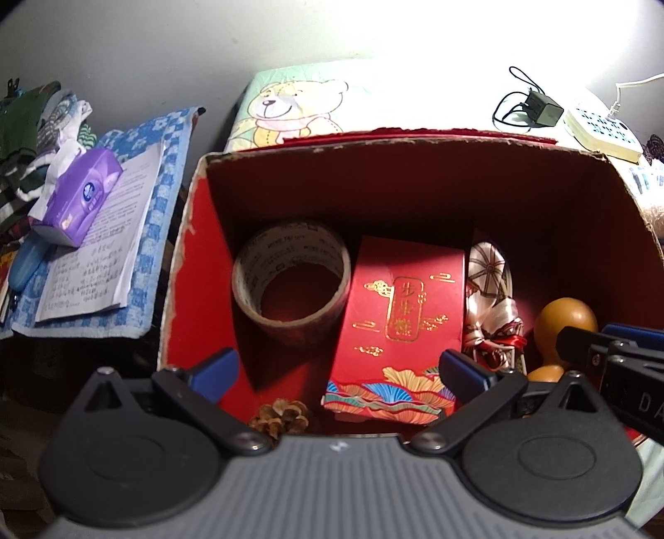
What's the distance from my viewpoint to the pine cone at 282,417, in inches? approximately 7.1 in
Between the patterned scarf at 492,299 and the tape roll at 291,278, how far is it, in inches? approximately 6.4 in
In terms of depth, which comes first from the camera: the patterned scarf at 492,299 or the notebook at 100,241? the patterned scarf
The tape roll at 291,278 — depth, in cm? approximately 26.3 cm
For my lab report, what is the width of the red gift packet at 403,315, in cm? approximately 7.8 cm
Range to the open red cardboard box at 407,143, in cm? approximately 16.2 cm
